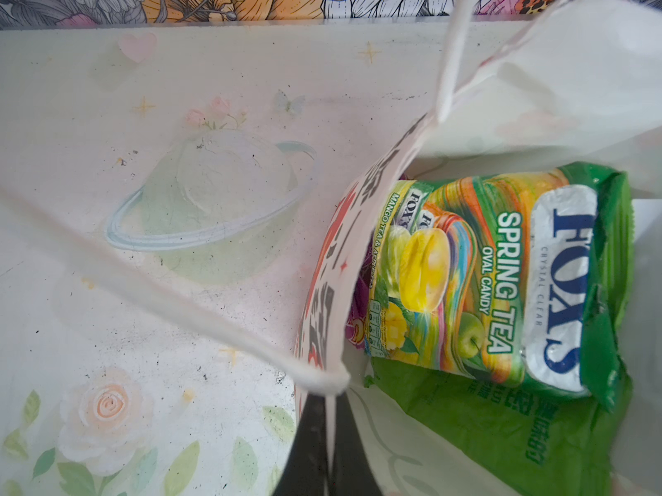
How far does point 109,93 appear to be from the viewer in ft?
1.232

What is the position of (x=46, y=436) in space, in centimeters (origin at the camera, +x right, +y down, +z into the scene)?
(-30.1, 18.7, 29.8)

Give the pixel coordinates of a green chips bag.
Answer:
[500, 432]

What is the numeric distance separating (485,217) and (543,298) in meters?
0.044

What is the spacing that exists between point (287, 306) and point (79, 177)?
0.307 metres

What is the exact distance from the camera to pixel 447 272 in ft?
0.502

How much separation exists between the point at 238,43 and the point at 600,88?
1.451ft

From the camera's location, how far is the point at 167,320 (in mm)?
326

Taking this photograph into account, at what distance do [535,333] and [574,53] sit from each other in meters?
0.109

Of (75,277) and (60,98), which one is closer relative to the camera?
(75,277)

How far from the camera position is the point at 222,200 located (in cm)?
35.7

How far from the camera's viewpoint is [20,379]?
0.306 m

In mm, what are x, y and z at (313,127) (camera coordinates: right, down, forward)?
(-24, -157, 384)

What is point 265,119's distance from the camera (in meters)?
0.382

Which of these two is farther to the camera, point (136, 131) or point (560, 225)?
point (136, 131)

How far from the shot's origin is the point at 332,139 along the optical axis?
382 millimetres

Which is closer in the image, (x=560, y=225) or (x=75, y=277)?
(x=560, y=225)

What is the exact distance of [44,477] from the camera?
291 mm
